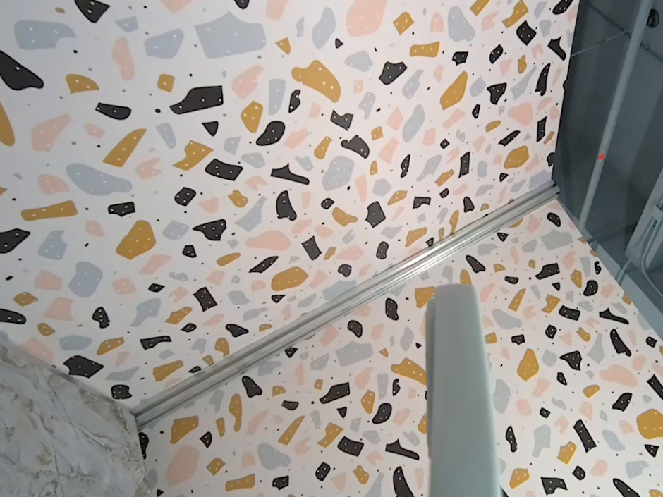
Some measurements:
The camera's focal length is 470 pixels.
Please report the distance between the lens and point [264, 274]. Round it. 34 in
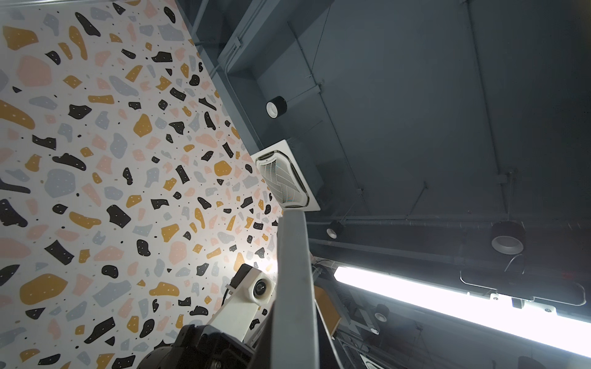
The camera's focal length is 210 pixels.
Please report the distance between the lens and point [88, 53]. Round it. 20 in
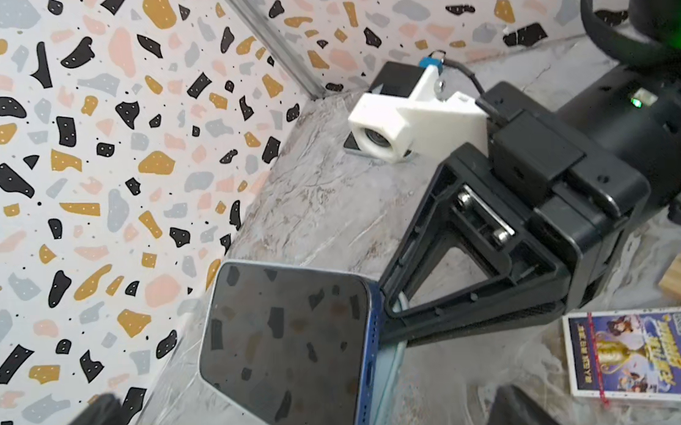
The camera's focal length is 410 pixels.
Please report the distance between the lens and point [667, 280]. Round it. 13 in
